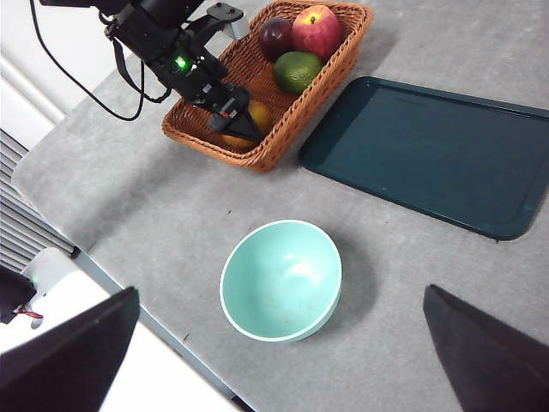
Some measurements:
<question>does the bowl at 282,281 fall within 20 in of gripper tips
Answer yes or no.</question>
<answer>yes</answer>
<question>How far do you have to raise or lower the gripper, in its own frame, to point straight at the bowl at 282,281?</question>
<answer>down by 5.9 in</answer>
